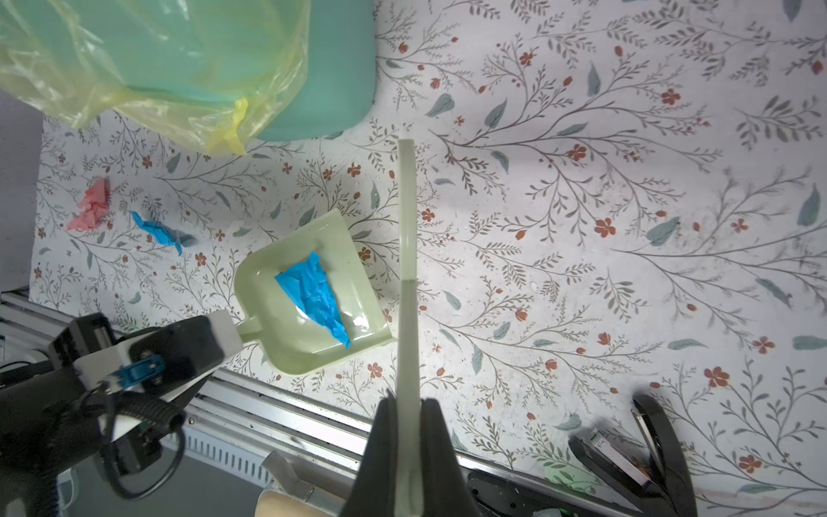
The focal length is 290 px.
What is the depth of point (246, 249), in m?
0.39
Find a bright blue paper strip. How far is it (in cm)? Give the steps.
Location: (303, 281)
Edges: (295, 264), (348, 347)
Size in pixels = sqrt((348 - 295)^2 + (347 - 264)^2) = 98 px
Real size: about 9.4 cm
Depth = focal length * real size / size in pixels = 290 * 9.4 / 98 = 27.8 cm
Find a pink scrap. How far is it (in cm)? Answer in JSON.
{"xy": [93, 207], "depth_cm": 43.8}
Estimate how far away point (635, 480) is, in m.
0.27
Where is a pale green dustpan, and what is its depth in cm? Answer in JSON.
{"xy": [300, 345], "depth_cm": 30.2}
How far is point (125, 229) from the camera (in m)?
0.44
